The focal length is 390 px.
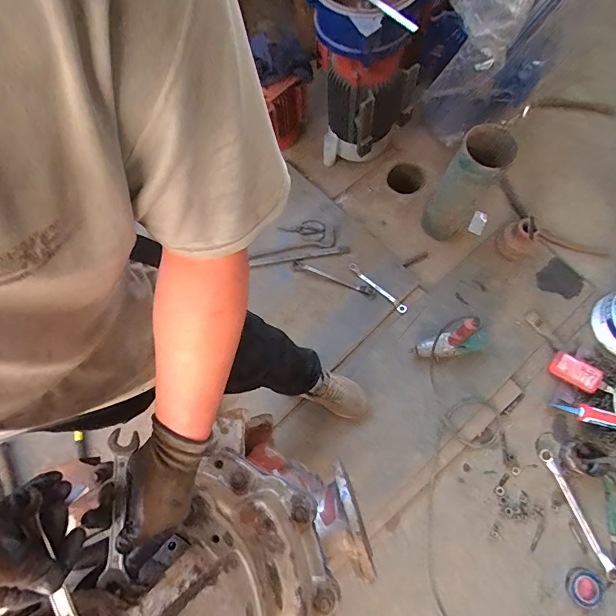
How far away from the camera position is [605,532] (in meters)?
1.186

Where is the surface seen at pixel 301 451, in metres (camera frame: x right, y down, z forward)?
(-0.022, 0.470, 1.275)

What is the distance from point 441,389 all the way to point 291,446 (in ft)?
1.747

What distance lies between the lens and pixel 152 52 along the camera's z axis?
0.182 metres

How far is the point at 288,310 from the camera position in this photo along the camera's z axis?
1.372 meters

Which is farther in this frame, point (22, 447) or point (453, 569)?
point (22, 447)

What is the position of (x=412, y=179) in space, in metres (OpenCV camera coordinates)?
(0.404, -0.498, 1.509)

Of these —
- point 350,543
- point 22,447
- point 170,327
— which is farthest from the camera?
point 22,447

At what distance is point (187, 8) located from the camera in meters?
0.179

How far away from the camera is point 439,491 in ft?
3.994

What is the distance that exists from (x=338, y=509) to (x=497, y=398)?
0.827m

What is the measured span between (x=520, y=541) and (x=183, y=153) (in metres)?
1.421

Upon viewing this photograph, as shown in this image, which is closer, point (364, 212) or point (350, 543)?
point (350, 543)

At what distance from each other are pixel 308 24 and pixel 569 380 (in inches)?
59.92

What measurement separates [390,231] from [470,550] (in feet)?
3.590

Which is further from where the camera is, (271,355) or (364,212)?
(364,212)

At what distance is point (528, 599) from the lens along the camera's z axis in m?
1.134

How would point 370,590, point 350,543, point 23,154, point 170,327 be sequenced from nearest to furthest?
point 23,154, point 170,327, point 350,543, point 370,590

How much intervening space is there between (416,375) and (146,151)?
3.986ft

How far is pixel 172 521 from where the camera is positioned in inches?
16.90

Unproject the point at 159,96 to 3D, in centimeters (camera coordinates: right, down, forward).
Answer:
(-7.7, -10.9, 20.1)

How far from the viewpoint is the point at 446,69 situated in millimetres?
1314

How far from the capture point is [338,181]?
1.456 metres
